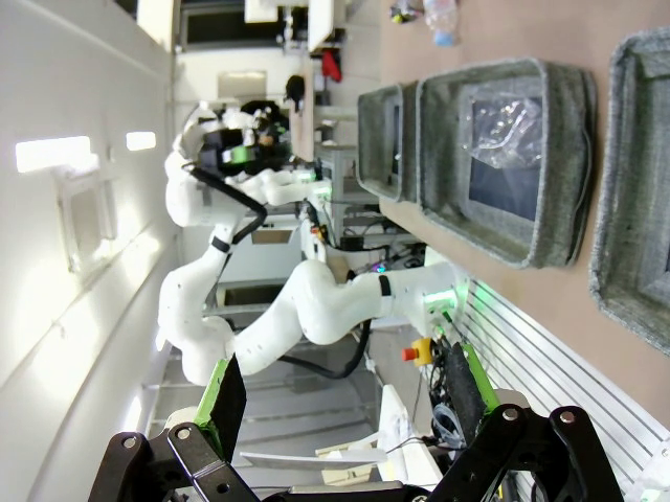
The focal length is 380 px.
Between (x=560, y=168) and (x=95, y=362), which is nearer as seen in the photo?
(x=560, y=168)

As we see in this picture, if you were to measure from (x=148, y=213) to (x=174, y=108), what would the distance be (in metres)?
1.958

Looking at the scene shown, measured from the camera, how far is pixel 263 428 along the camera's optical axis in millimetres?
3626

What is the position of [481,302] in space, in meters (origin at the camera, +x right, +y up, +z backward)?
(0.330, -0.095, -0.816)

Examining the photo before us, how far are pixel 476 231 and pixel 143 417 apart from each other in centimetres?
360.1

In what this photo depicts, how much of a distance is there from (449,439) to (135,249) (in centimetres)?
368.6

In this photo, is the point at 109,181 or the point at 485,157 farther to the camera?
the point at 109,181

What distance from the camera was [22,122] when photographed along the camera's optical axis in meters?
1.634

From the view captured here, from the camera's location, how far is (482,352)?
2.668 ft

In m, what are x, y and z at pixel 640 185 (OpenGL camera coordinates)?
(0.267, 0.065, -0.254)

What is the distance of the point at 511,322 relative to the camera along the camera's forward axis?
0.705 m

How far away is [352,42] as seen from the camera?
11.729 ft

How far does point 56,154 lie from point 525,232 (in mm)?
2789

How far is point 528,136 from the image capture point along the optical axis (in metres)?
0.419

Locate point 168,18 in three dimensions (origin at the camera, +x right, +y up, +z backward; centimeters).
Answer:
(-241.5, 353.0, -445.6)

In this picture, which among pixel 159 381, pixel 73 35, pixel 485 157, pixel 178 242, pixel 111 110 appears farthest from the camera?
pixel 178 242

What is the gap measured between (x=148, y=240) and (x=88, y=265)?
5.010 ft

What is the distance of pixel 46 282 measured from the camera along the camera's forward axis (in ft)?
6.451

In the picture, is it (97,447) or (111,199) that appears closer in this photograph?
(97,447)

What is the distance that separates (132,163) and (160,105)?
1.488m

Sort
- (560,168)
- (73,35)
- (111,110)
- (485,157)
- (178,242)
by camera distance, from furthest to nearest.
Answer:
(178,242) → (111,110) → (73,35) → (485,157) → (560,168)

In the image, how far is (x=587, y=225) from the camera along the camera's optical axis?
0.343 meters

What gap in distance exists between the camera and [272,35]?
501.6 centimetres
